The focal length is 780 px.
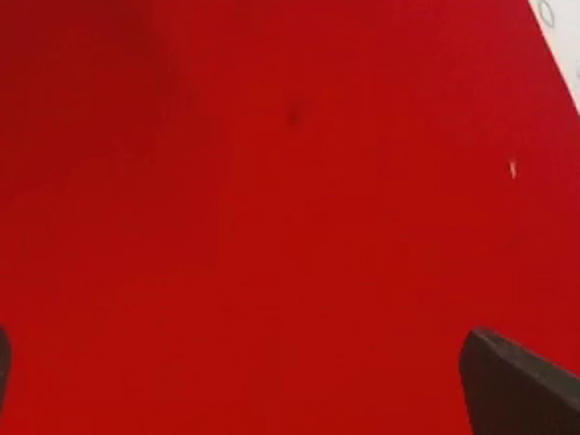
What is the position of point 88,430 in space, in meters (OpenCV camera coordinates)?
(-0.070, 0.074, 0.265)

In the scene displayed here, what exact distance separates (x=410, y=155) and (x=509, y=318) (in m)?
0.09

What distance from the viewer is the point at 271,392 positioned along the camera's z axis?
0.942ft

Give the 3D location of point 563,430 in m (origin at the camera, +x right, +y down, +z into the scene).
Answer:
(0.036, 0.028, 0.103)

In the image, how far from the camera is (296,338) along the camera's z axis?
0.28 meters

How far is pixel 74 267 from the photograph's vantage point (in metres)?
0.24

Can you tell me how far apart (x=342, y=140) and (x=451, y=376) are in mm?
114

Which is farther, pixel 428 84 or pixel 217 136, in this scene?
pixel 428 84

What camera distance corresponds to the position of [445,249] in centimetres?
29.4

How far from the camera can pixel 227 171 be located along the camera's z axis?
9.96 inches

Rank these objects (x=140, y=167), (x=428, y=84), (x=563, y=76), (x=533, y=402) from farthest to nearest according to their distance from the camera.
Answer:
(x=563, y=76), (x=428, y=84), (x=140, y=167), (x=533, y=402)

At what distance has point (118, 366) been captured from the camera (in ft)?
0.86

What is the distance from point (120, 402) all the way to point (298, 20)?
14.1 cm

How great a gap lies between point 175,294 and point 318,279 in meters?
0.05

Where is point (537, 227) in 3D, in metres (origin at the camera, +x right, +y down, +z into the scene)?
(0.095, 0.004, 0.308)

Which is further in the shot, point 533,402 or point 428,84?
point 428,84

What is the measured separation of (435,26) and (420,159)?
4.5cm

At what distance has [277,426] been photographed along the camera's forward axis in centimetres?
29.3

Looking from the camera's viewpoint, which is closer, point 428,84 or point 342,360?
point 428,84

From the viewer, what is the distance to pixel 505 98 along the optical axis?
0.28 metres

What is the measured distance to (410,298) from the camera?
11.64 inches

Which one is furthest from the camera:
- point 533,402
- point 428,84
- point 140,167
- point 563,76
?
point 563,76

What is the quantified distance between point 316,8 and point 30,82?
0.09 metres
